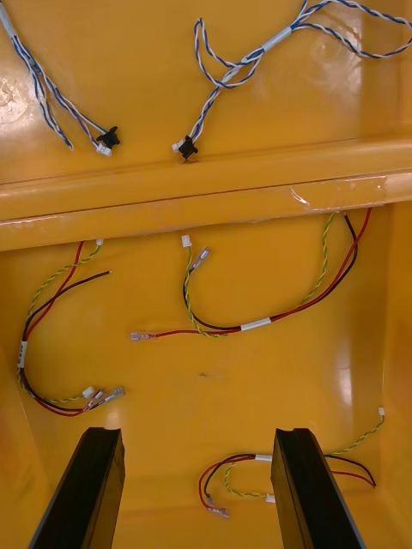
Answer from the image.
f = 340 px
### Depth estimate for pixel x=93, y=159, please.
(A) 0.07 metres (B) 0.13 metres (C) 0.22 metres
(C) 0.22 metres

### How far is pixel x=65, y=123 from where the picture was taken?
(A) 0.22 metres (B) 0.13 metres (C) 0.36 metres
(A) 0.22 metres

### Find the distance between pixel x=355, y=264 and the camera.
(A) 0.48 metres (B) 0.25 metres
(B) 0.25 metres

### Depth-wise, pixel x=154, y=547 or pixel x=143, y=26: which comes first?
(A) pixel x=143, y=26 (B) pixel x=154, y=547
(A) pixel x=143, y=26

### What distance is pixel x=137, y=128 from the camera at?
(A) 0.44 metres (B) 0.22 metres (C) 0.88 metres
(B) 0.22 metres

